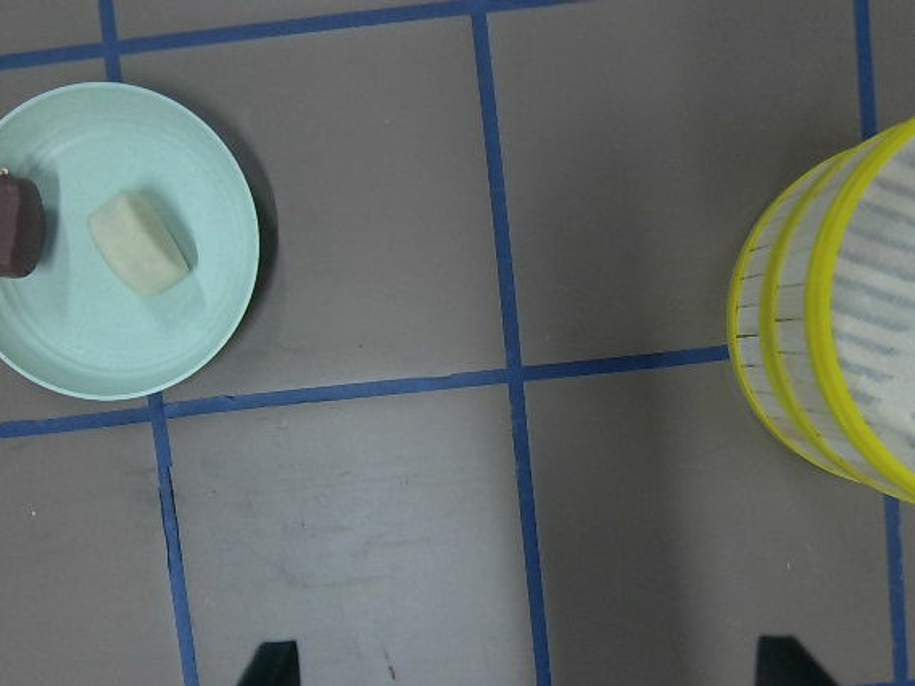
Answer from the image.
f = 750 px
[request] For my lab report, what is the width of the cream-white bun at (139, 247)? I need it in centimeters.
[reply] 4.1 centimeters
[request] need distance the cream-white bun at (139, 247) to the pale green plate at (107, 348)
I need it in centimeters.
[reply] 8.3 centimeters
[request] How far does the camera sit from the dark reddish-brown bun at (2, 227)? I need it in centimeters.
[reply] 45.2 centimeters
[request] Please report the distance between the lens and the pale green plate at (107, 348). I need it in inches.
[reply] 19.5 inches
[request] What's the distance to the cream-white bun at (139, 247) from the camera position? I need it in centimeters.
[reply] 45.4 centimeters
